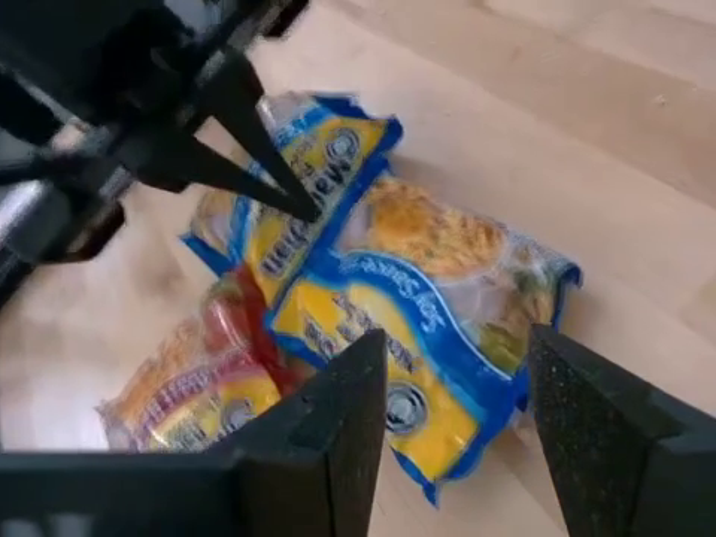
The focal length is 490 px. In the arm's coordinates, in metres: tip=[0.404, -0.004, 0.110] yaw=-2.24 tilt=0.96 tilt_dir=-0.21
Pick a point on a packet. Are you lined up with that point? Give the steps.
Packet: at (427, 322)
Going straight down, the gripper lands at: (588, 421)
Offset right in the picture ≈ -0.051 m
Offset up in the picture ≈ 0.040 m
Picture right, in the arm's axes = (cos(yaw), sin(yaw)) = (cos(-2.24), sin(-2.24)) = (-0.620, -0.784)
Picture up, in the arm's axes = (-sin(yaw), cos(yaw)) = (0.784, -0.620)
Move = offset right × picture right + offset up × picture up = -0.051 × (-0.620, -0.784) + 0.040 × (0.784, -0.620) = (0.063, 0.015) m
Goal = tip + move = (0.404, -0.004) + (0.063, 0.015) = (0.467, 0.011) m
Length of the move = √(0.063² + 0.015²) = 0.065 m
Lined up (within 0.02 m)? 0.065 ≥ 0.02, so no
